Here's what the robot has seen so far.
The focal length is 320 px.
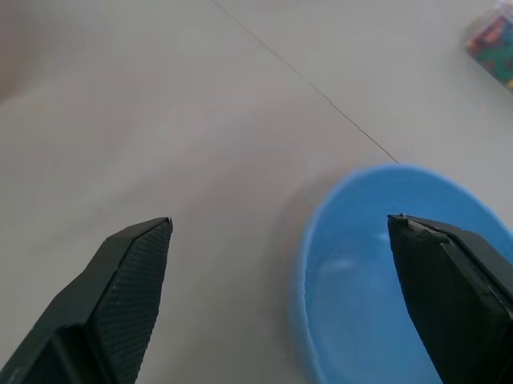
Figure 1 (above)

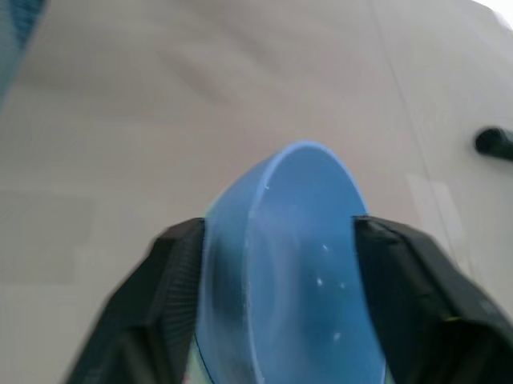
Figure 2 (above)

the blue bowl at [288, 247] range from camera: 14.5 centimetres
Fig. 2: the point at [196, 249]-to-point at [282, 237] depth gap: 6.1 centimetres
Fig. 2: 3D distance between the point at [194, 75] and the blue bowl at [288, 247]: 19.5 centimetres
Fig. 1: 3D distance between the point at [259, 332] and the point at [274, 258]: 3.9 centimetres
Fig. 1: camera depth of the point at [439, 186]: 17.4 centimetres
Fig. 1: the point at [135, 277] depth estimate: 7.3 centimetres
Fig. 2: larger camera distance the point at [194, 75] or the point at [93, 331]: the point at [194, 75]
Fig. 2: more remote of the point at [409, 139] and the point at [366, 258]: the point at [409, 139]
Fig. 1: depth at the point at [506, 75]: 34.3 centimetres
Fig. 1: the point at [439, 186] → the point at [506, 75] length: 27.4 centimetres
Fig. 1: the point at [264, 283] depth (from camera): 16.6 centimetres
